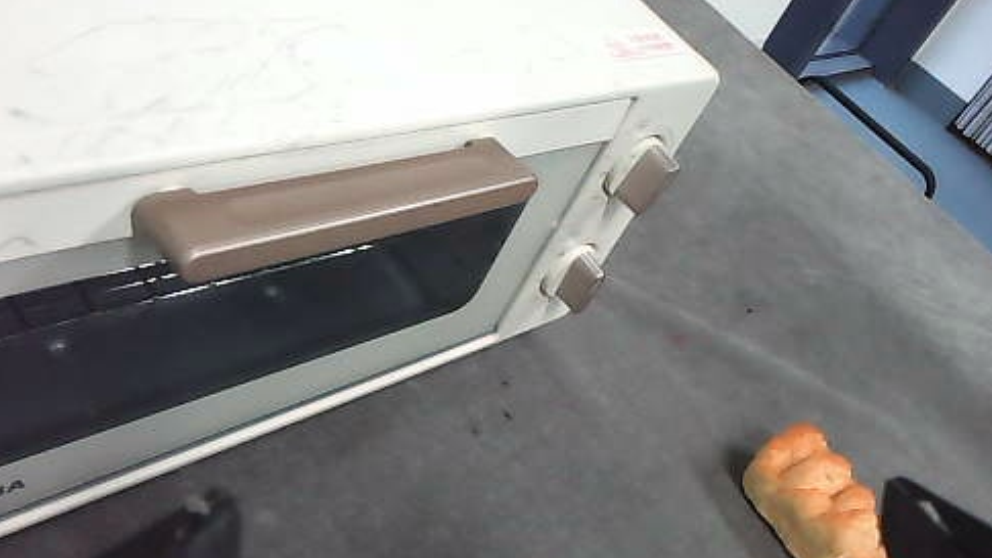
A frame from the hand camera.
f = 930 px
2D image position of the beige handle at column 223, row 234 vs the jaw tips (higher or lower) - higher
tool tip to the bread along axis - 34.2 cm
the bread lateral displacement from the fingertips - right: 13.1 cm
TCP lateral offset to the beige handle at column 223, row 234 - left: 9.3 cm
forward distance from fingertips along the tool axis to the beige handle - 13.6 cm
